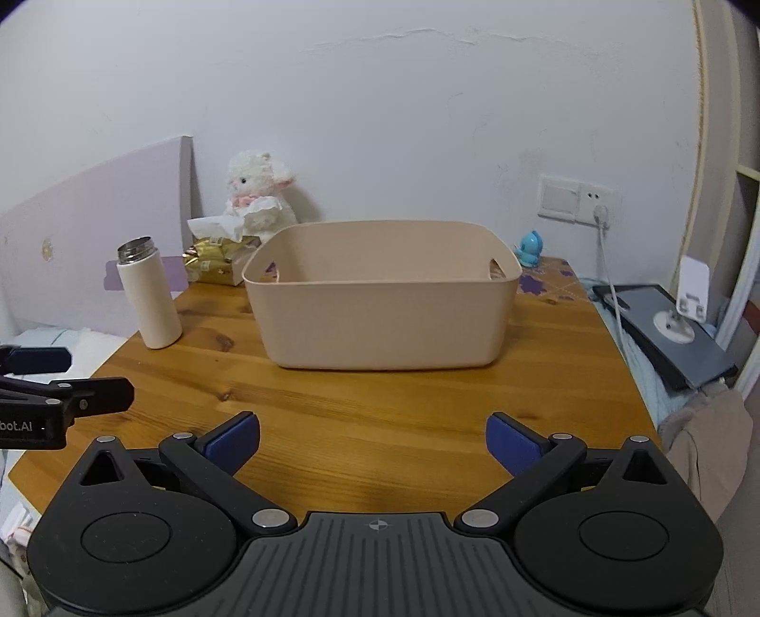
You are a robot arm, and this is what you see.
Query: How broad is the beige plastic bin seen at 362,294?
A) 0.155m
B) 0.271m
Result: B
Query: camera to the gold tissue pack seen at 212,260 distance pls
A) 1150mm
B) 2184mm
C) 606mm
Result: C
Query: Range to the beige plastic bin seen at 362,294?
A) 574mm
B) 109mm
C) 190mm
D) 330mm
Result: D
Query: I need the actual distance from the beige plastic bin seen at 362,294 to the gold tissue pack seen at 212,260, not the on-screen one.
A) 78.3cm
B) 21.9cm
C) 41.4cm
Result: C
